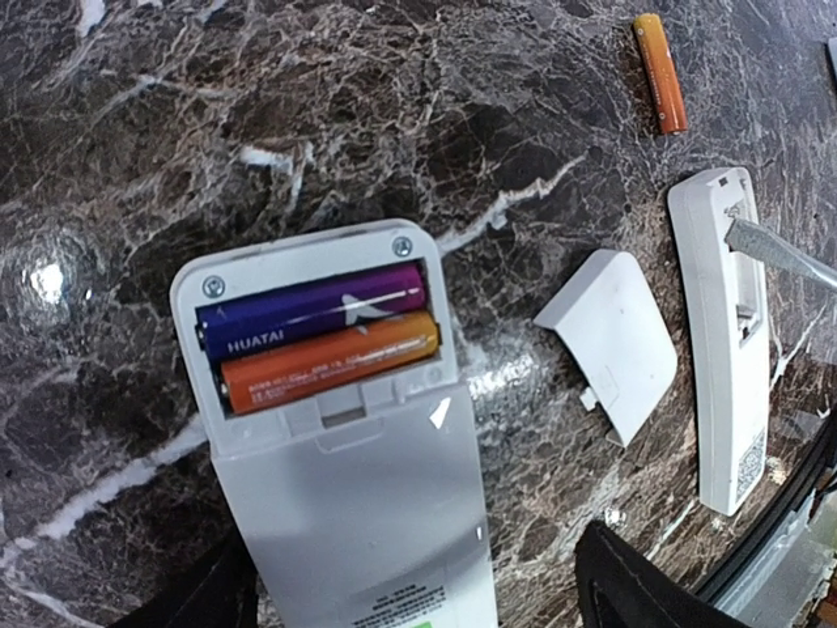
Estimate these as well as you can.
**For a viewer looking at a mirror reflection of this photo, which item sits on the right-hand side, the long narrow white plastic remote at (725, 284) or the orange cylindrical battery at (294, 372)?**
The orange cylindrical battery

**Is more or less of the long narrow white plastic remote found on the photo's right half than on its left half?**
More

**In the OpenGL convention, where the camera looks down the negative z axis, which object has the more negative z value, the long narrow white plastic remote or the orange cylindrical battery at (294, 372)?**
The long narrow white plastic remote

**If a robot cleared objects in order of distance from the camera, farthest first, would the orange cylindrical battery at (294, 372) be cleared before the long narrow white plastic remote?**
No

